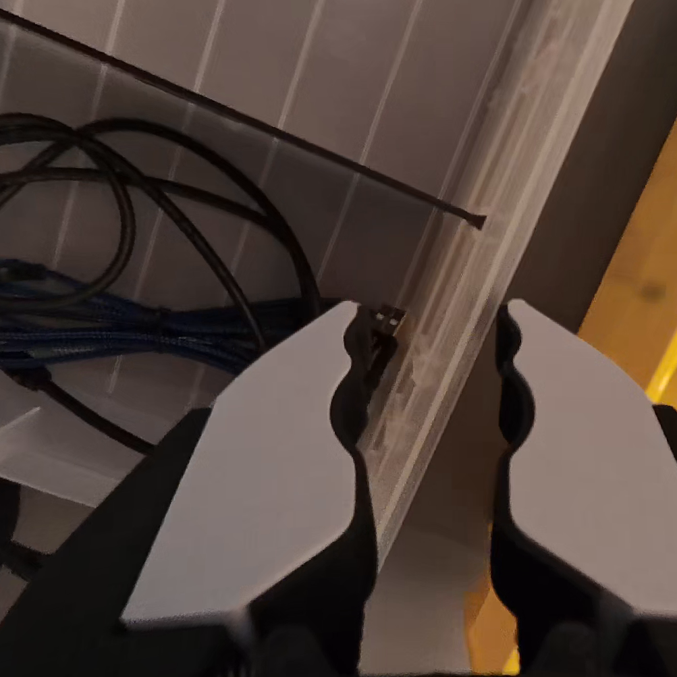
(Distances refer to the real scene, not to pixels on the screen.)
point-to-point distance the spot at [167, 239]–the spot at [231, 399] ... 160 millimeters
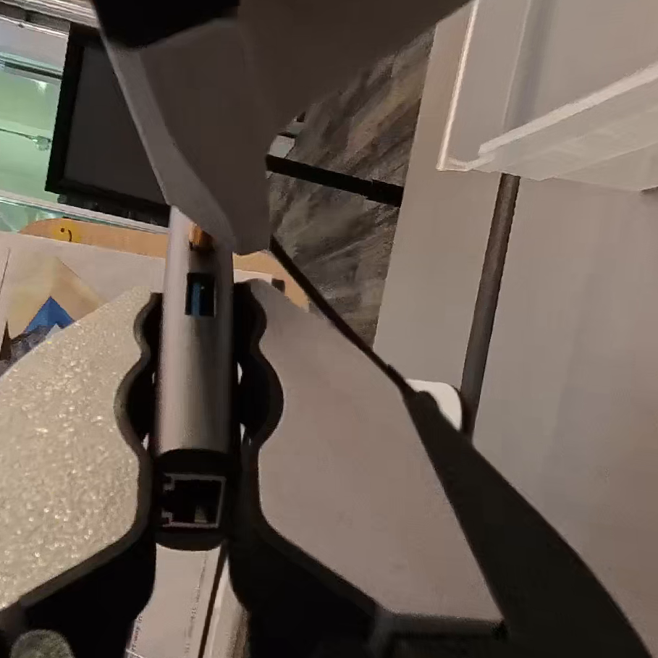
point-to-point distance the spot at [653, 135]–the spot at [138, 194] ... 786 millimeters
